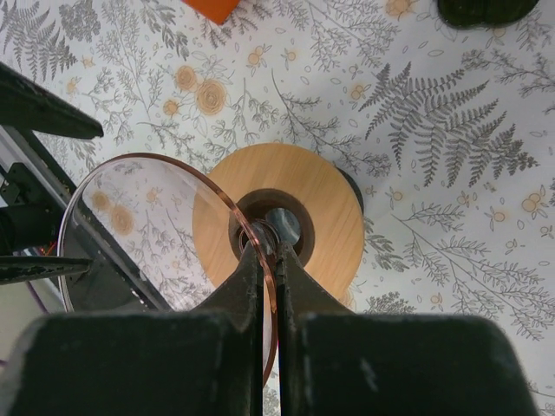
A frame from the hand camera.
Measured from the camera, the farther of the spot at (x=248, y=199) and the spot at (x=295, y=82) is the spot at (x=295, y=82).
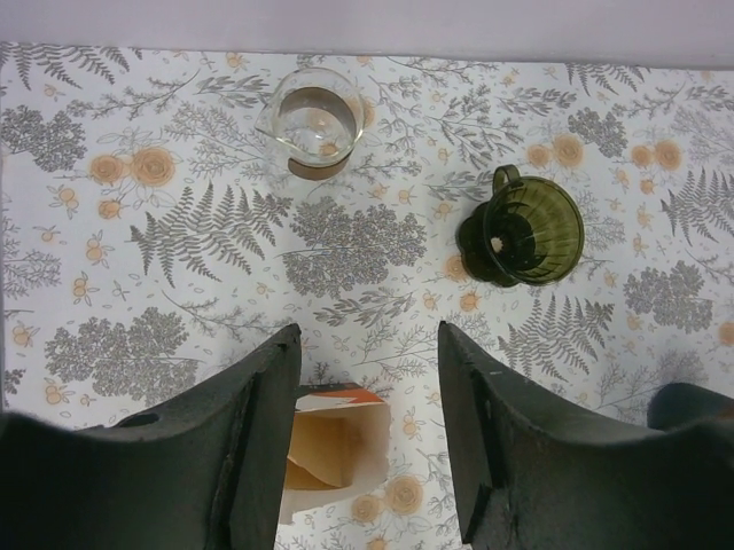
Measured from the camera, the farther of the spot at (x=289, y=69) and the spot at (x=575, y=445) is the spot at (x=289, y=69).
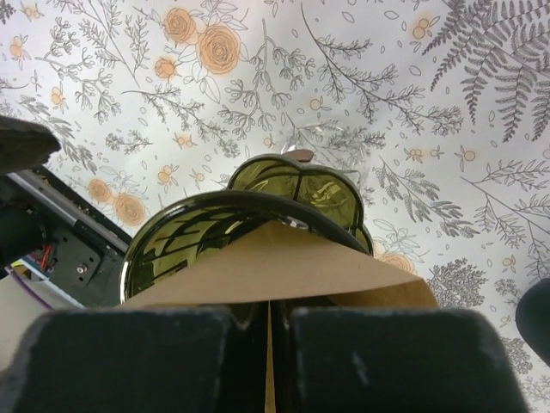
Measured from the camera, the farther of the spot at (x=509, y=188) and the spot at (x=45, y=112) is the spot at (x=45, y=112).
